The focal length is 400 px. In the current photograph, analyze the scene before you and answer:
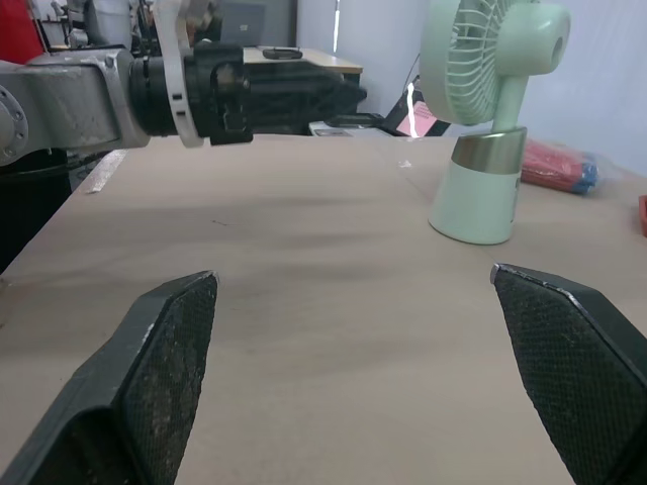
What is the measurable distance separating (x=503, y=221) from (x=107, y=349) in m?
0.369

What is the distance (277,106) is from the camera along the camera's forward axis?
0.242m

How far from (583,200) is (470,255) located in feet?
0.820

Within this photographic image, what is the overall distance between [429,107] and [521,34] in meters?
0.082

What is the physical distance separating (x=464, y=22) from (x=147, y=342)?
31.4 cm

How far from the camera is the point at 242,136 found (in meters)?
0.262

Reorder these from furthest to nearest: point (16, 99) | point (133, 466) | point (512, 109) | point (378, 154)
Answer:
1. point (378, 154)
2. point (512, 109)
3. point (16, 99)
4. point (133, 466)

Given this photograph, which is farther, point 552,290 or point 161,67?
point 161,67

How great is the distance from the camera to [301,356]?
0.232 meters

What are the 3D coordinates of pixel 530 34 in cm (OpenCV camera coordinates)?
(15.5, -15.8, 29.5)

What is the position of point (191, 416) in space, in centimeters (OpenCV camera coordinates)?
(-2.7, 3.5, 8.2)

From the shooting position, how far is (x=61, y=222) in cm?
35.3

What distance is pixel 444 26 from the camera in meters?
0.288

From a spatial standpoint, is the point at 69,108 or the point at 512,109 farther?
the point at 512,109

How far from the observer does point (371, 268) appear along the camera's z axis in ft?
1.063

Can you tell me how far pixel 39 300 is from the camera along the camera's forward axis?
259mm

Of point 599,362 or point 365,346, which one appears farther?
point 365,346

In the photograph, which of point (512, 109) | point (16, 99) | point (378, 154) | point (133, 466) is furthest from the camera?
point (378, 154)

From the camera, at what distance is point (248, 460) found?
0.177 m

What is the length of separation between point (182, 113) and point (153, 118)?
25 mm

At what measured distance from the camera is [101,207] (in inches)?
15.17

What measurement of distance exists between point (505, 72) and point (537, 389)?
30.8cm

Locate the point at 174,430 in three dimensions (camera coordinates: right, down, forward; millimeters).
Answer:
(-27, 34, 73)
